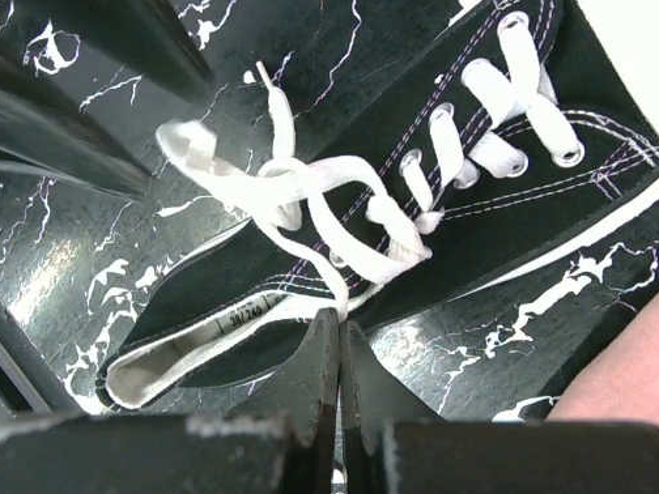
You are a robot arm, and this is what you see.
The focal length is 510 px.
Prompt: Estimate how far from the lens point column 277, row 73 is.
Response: 22.6 cm.

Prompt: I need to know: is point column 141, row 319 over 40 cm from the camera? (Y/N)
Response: N.

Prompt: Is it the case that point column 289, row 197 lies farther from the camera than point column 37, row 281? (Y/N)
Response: N.

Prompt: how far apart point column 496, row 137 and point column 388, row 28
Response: 8.3 cm.

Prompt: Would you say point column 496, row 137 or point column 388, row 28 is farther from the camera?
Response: Point column 388, row 28.

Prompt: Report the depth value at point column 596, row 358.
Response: 18.5 cm.

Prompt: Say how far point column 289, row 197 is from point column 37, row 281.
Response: 20.9 cm.

